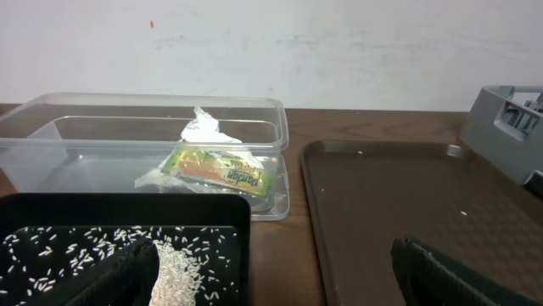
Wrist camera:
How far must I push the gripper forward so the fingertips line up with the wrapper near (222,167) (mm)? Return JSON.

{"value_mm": 250}

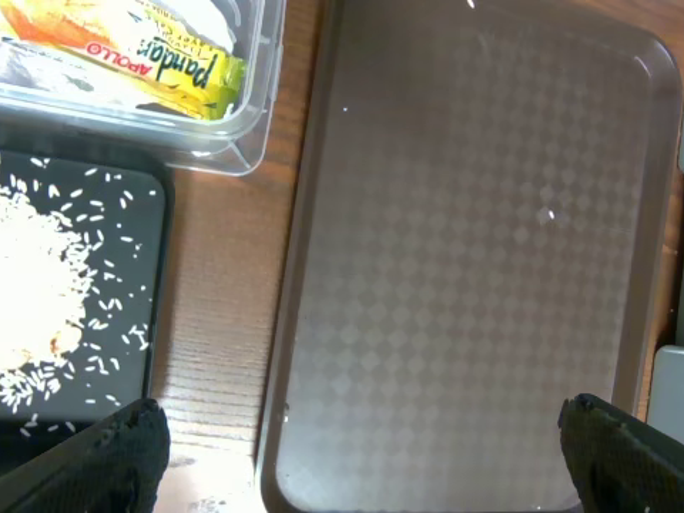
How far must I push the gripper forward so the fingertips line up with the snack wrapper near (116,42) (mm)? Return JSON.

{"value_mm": 209}

